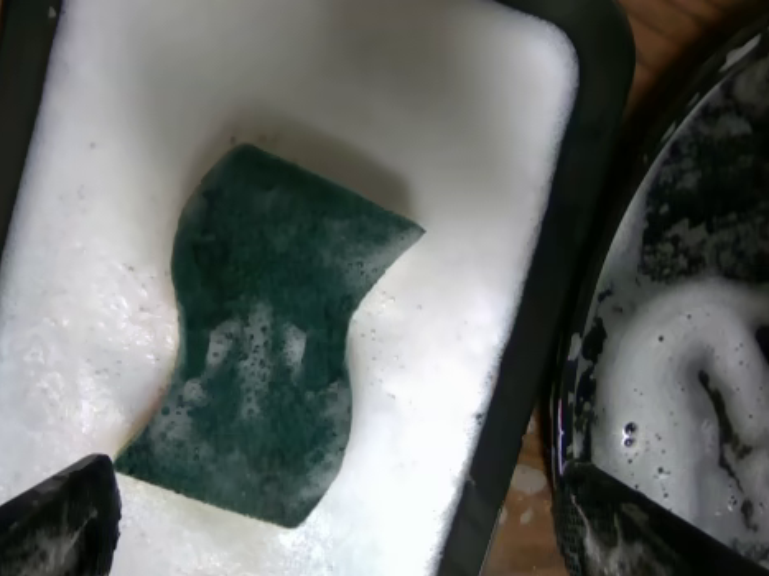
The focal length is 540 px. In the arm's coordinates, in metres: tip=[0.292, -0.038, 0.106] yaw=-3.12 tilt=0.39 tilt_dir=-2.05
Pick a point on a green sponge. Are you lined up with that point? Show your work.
Green sponge: pixel (275, 354)
Where the gripper would land: (284, 373)
Error right in the picture ≈ -0.003 m
Error up in the picture ≈ 0.006 m
Picture right, in the arm's axes = (cos(yaw), sin(yaw)) = (cos(-3.12), sin(-3.12)) = (-1.000, -0.022)
Picture up, in the arm's axes = (-sin(yaw), cos(yaw)) = (0.022, -1.000)
Move = error right × picture right + error up × picture up = -0.003 × (-1.000, -0.022) + 0.006 × (0.022, -1.000) = (0.003, -0.006) m
Goal = tip + move = (0.292, -0.038) + (0.003, -0.006) = (0.295, -0.044) m
Distance to move = √(0.003² + (-0.006)²) = 0.007 m
Lined up (within 0.02 m)? 0.007 < 0.02, so yes
